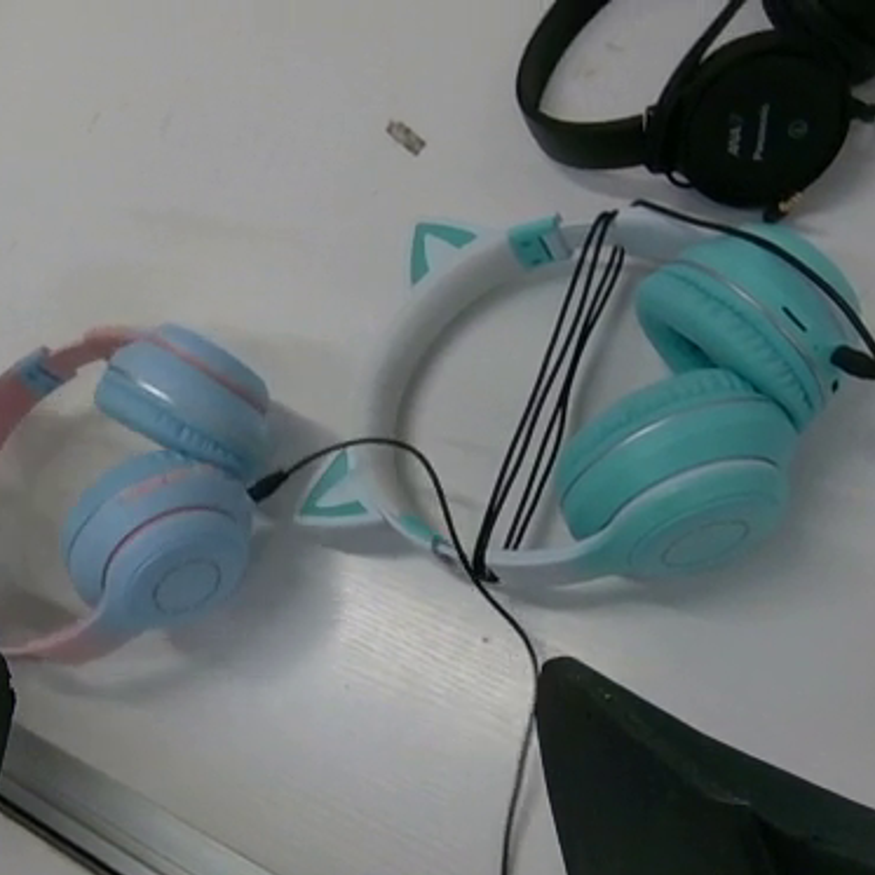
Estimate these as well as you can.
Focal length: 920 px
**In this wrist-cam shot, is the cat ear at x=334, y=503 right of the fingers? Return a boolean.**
True

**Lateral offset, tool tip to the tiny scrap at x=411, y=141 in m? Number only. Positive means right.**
+0.062

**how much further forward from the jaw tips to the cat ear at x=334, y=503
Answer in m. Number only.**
0.217

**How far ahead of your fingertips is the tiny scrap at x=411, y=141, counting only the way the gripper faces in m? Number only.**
0.423

